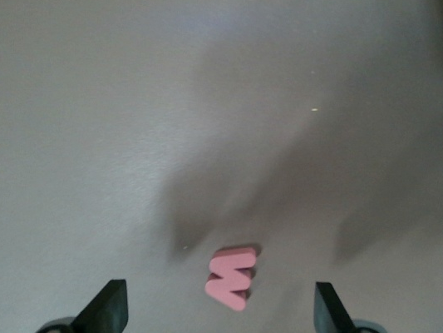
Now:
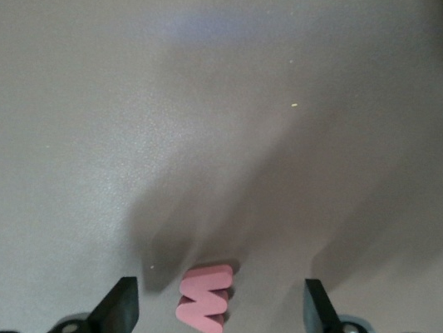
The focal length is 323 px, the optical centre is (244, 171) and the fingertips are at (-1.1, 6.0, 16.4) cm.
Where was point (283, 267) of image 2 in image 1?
[300, 251]
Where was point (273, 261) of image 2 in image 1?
[292, 246]
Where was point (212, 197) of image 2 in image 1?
[239, 188]
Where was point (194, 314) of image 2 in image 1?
[220, 289]
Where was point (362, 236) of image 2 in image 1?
[371, 226]
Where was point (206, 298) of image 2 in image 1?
[231, 275]
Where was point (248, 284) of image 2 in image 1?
[268, 264]
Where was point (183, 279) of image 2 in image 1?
[212, 258]
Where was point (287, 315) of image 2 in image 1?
[303, 294]
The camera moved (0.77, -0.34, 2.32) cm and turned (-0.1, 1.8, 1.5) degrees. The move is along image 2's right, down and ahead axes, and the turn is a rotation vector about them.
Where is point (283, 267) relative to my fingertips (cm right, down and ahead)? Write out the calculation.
Match in image 1: (300, 251)
Lens distortion: small
With the camera's turn undone = (300, 251) rotated by (0.1, -1.8, -1.5) degrees = (292, 249)
Shift in y = 249 − 267 = -18 px
Pixels from centre = 249 − 171 = 78 px
Depth = (focal length × move down − pixels from centre × move ahead) / shift = (323 × (-0.34) − 78 × 2.32) / (-18) = (-109.82 − 180.96) / (-18) = -290.78 / (-18) = 16.2 cm
Right of the camera = (x − centre x) × depth / focal length = (283 − 244) × 16.2 / 323 = 2.0 cm
Down from the camera = (y − centre y) × depth / focal length = (267 − 171) × 16.2 / 323 = 4.8 cm
Offset = (right, down, depth) − fingertips = (2.0, 4.8, 16.2) − (-1.1, 6.0, 16.4) = (3.1, -1.2, -0.2) cm
Would the fingertips close on that exact spot? maybe
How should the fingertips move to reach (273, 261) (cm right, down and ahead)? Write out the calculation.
Match in image 1: (292, 246)
Lens distortion: small
With the camera's turn undone = (292, 246) rotated by (0.1, -1.8, -1.5) degrees = (284, 244)
Shift in y = 244 − 261 = -17 px
Pixels from centre = 244 − 171 = 73 px
Depth = (focal length × move down − pixels from centre × move ahead) / shift = (323 × (-0.34) − 73 × 2.32) / (-17) = (-109.82 − 169.36) / (-17) = -279.18 / (-17) = 16.4 cm
Right of the camera = (x − centre x) × depth / focal length = (273 − 244) × 16.4 / 323 = 1.5 cm
Down from the camera = (y − centre y) × depth / focal length = (261 − 171) × 16.4 / 323 = 4.6 cm
Offset = (right, down, depth) − fingertips = (1.5, 4.6, 16.4) − (-1.1, 6.0, 16.4) = (2.6, -1.4, 0.0) cm
Would the fingertips close on that exact spot? maybe
